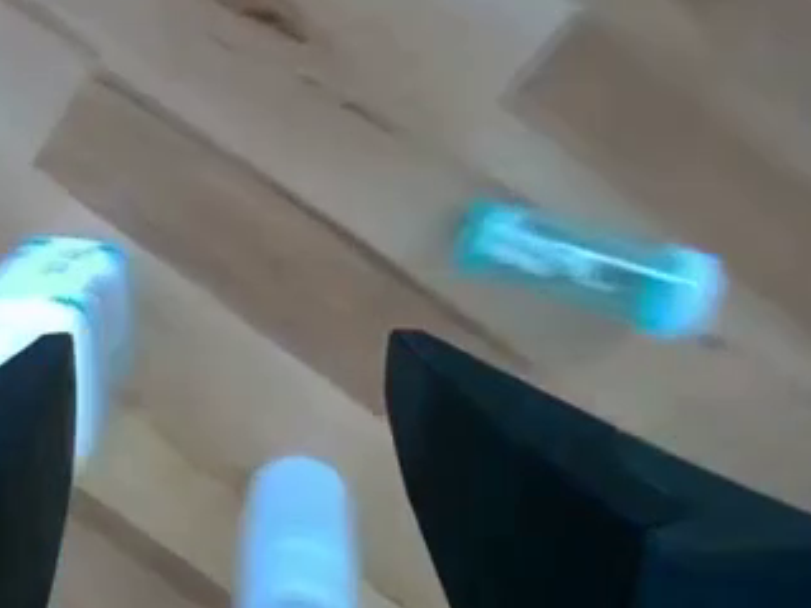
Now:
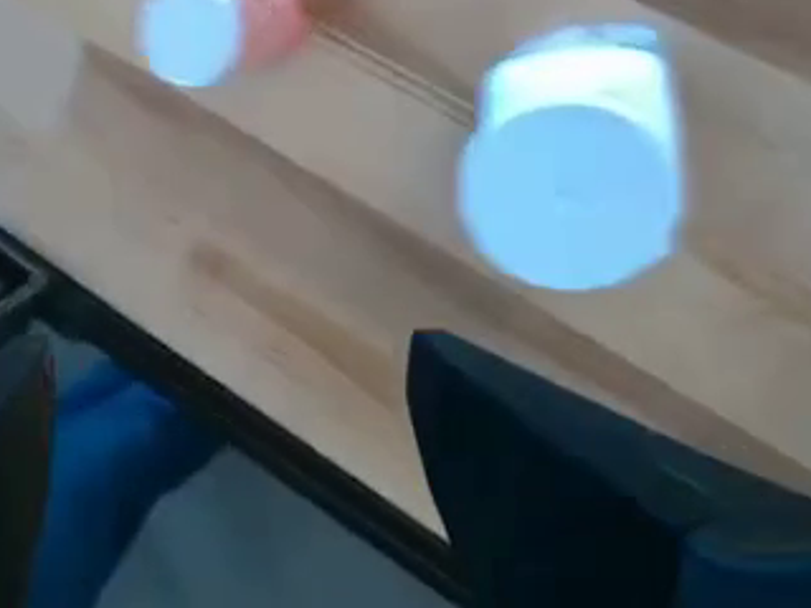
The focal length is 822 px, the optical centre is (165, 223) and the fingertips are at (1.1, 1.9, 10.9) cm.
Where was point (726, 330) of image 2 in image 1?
[168, 482]
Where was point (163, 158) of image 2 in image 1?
out of view
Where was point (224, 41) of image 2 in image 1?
out of view
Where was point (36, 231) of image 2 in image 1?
out of view
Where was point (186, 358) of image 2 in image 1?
out of view
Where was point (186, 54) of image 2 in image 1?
out of view
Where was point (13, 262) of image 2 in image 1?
out of view
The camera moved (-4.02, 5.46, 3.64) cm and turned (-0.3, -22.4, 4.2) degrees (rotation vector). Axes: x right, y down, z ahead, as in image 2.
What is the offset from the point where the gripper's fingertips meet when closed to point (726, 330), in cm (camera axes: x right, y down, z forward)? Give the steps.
In image 1: (168, 482)
Lens distortion: small
Corrected for the turn = (168, 482) rotated by (0.3, 22.4, -4.2) degrees = (528, 486)
Disparity in x = 528 − 726 = -198 px
Pixels from centre = 528 − 165 = 363 px
Depth = (focal length × move right − pixels from centre × move ahead) / disparity = (822 × (-4.02) − 363 × 3.64) / (-198) = (-3304.44 − 1321.32) / (-198) = -4625.76 / (-198) = 23.4 cm
Right of the camera ≈ 16.2 cm
Down from the camera ≈ 3.1 cm
From the fingertips = (right, down, depth) − fingertips = (16.2, 3.1, 23.4) − (1.1, 1.9, 10.9) = (15.1, 1.2, 12.5) cm
Would closing now pinch that exact spot? no
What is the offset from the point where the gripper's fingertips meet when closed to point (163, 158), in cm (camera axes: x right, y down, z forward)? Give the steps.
In image 1: out of view, so can't triangulate
Depth ≈ 29.9 cm
Right of the camera = (x − centre x) × depth / focal length = (163 − 165) × 29.9 / 822 = -0.1 cm
Down from the camera = (y − centre y) × depth / focal length = (158 − 223) × 29.9 / 822 = -2.4 cm
From the fingertips = (right, down, depth) − fingertips = (-0.1, -2.4, 29.9) − (1.1, 1.9, 10.9) = (-1.2, -4.3, 19.0) cm
Would closing now pinch that exact spot? no
